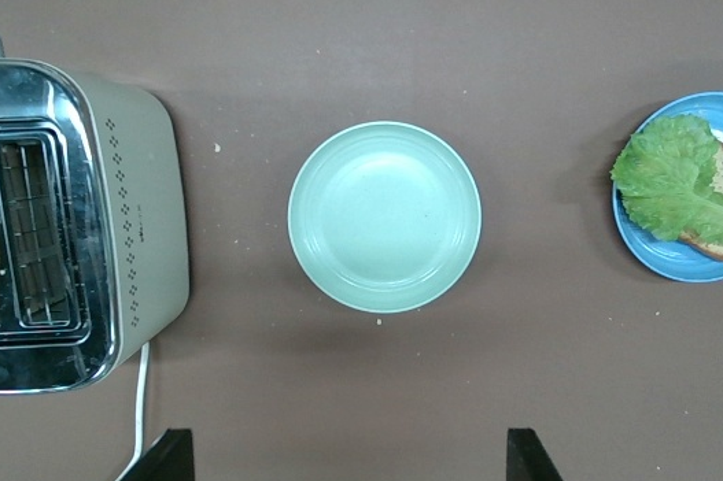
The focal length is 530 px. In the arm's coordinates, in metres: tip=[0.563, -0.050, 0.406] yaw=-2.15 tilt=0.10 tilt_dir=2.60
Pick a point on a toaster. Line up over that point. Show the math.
Toaster: at (72, 151)
Spot straight below the gripper: (374, 224)
Offset right in the image ~ -0.211 m
Offset up in the image ~ 0.087 m
Image right, in the arm's axes = (cos(yaw), sin(yaw)) = (cos(-2.15), sin(-2.15)) = (-0.547, -0.837)
Image up, in the arm's axes = (-sin(yaw), cos(yaw)) = (0.837, -0.547)
Move = offset right * image right + offset up * image up = -0.211 * (-0.547, -0.837) + 0.087 * (0.837, -0.547) = (0.188, 0.129) m
New position = tip + move = (0.563, -0.050) + (0.188, 0.129) = (0.751, 0.079) m
Length of the move = sqrt(0.188**2 + 0.129**2) = 0.228 m
Lined up before moving (within 0.02 m)? 0.228 >= 0.02, so no
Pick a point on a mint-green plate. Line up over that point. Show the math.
Mint-green plate: at (386, 211)
Spot straight below the gripper: (374, 224)
Offset right in the image ~ 0.013 m
Offset up in the image ~ 0.013 m
Image right, in the arm's axes = (cos(yaw), sin(yaw)) = (cos(-2.15), sin(-2.15)) = (-0.547, -0.837)
Image up, in the arm's axes = (-sin(yaw), cos(yaw)) = (0.837, -0.547)
Move = offset right * image right + offset up * image up = 0.013 * (-0.547, -0.837) + 0.013 * (0.837, -0.547) = (0.004, -0.018) m
New position = tip + move = (0.563, -0.050) + (0.004, -0.018) = (0.567, -0.068) m
Length of the move = sqrt(0.004**2 + (-0.018)**2) = 0.018 m
Lined up before moving (within 0.02 m)? 0.018 < 0.02, so yes
